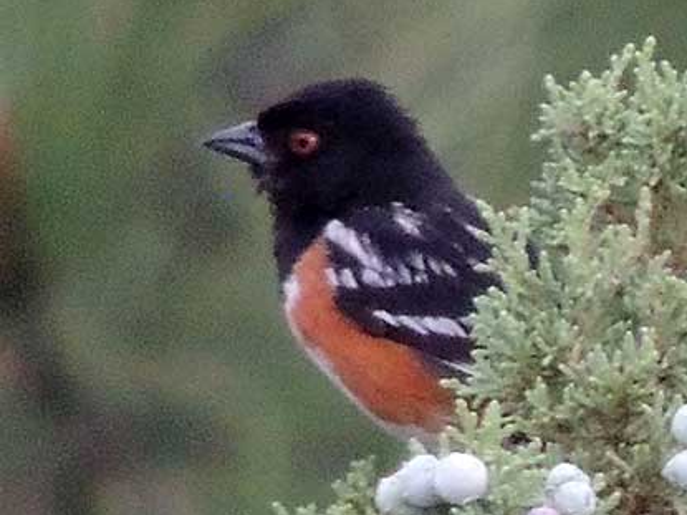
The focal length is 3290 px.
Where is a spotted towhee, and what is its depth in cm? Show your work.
Location: (368, 245)
Edge pixels: (308, 86), (434, 431)
Apparent size = √((434 − 308)² + (431 − 86)²) = 367 px
True size ≈ 7.3 cm
Depth = focal length × true size ÷ apparent size = 3290 × 7.3 ÷ 367 = 65.4 cm
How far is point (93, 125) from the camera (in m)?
0.499
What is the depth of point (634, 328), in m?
0.418
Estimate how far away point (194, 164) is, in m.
0.532
